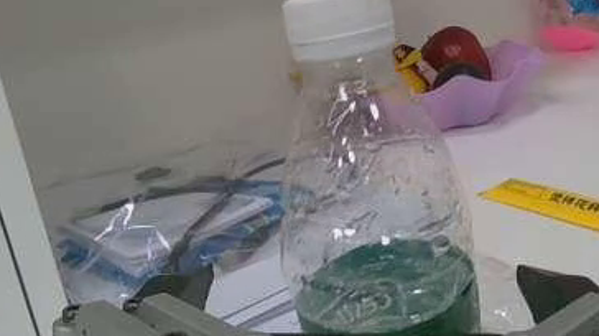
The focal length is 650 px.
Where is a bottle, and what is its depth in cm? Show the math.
Position in the image: (377, 244)
Endpoints: (284, 172), (448, 155)
Size in pixels = √((448 − 284)² + (172 − 155)²) = 165 px
Real size ≈ 5.0 cm
Depth = focal length × real size / size in pixels = 650 × 5.0 / 165 = 19.7 cm
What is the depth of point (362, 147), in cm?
18.5
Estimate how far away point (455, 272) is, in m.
0.189
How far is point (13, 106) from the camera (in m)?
0.557
